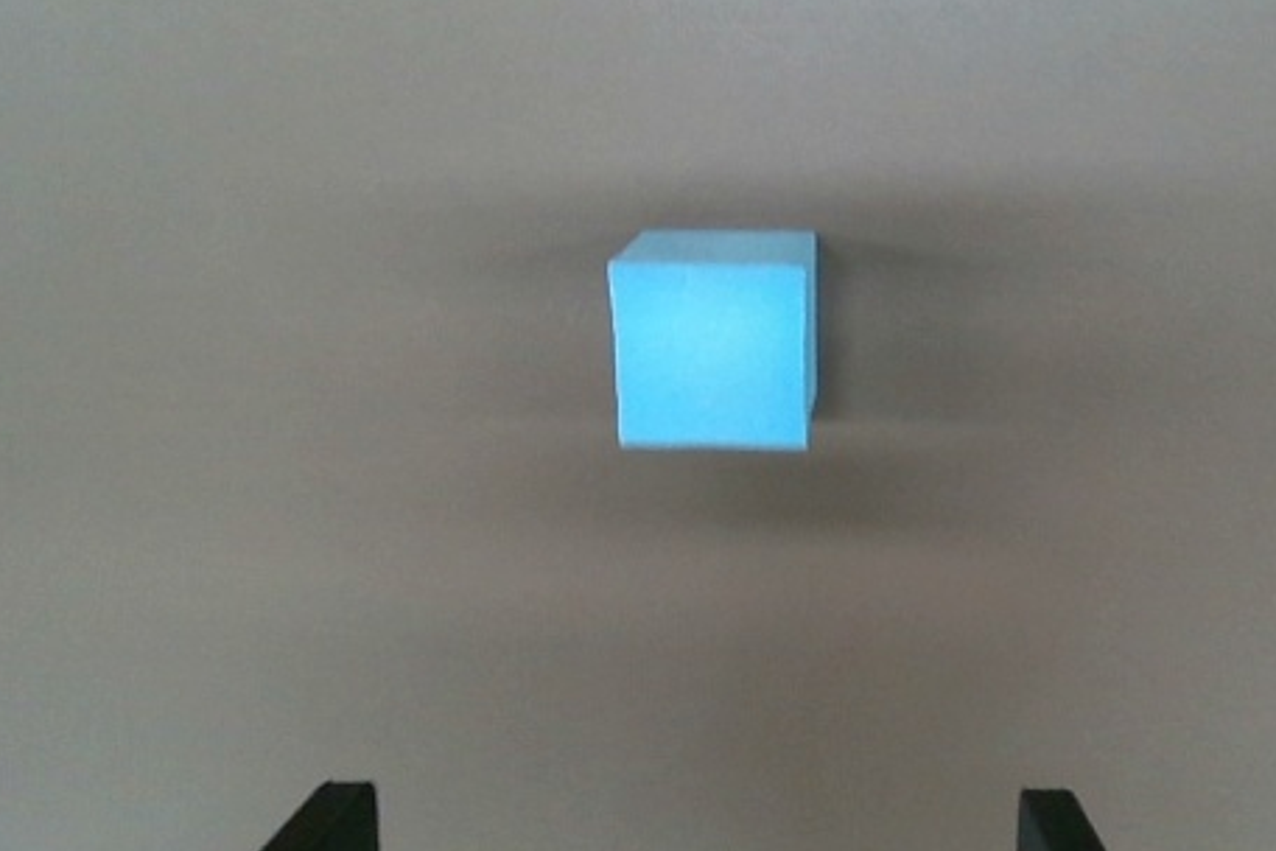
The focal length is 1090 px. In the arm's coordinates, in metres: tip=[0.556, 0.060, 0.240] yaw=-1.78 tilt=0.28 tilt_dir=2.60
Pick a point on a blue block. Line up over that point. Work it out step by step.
Blue block: at (712, 337)
Spot straight below the gripper: (794, 376)
Gap right in the picture ≈ -0.026 m
Gap up in the picture ≈ 0.013 m
Picture right, in the arm's axes = (cos(yaw), sin(yaw)) = (cos(-1.78), sin(-1.78)) = (-0.208, -0.978)
Picture up, in the arm's axes = (-sin(yaw), cos(yaw)) = (0.978, -0.208)
Move = gap right × picture right + gap up × picture up = -0.026 × (-0.208, -0.978) + 0.013 × (0.978, -0.208) = (0.018, 0.023) m
Goal = tip + move = (0.556, 0.060) + (0.018, 0.023) = (0.574, 0.083) m
Length of the move = √(0.018² + 0.023²) = 0.029 m
Already lined up (within 0.02 m)? 0.029 ≥ 0.02, so no
